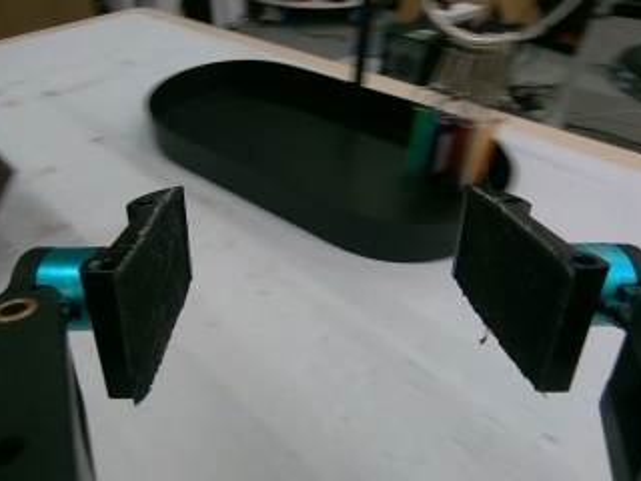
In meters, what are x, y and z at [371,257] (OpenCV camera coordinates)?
(0.030, 0.010, 0.263)

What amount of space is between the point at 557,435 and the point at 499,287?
135mm

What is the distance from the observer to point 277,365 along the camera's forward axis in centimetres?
20.6

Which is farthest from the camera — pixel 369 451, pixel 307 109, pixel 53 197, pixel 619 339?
pixel 307 109

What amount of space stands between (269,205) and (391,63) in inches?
57.37

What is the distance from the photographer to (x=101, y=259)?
0.240 feet

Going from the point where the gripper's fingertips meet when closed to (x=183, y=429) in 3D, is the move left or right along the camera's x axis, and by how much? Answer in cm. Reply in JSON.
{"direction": "left", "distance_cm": 5.8}

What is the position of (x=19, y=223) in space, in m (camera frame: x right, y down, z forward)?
(-0.197, -0.011, 0.269)

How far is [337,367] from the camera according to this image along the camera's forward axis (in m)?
0.208

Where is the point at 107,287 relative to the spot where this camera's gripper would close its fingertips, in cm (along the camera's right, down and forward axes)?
(-3.5, 0.1, -4.4)

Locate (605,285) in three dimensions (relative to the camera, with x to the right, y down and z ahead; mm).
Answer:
(52, 8, 82)

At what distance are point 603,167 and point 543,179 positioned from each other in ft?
0.193

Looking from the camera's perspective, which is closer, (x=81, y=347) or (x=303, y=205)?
(x=81, y=347)

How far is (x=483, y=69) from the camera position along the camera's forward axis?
0.847 feet

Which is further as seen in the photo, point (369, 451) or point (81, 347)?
point (81, 347)

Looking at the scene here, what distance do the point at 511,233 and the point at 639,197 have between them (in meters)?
0.307

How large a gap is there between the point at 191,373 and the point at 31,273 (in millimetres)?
134

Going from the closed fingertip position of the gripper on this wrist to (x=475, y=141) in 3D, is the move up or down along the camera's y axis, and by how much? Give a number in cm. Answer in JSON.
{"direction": "up", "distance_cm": 7.0}

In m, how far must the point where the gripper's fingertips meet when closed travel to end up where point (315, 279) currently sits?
0.136

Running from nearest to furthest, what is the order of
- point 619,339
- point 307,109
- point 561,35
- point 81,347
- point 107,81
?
point 81,347, point 619,339, point 307,109, point 107,81, point 561,35

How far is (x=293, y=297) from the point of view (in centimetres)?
23.8

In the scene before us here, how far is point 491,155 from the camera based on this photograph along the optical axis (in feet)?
1.029

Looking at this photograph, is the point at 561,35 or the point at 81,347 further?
the point at 561,35

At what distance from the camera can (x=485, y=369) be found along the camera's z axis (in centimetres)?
21.2

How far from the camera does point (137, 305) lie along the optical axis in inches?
3.02

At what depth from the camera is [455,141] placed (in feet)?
0.952

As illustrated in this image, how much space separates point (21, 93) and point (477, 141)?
426mm
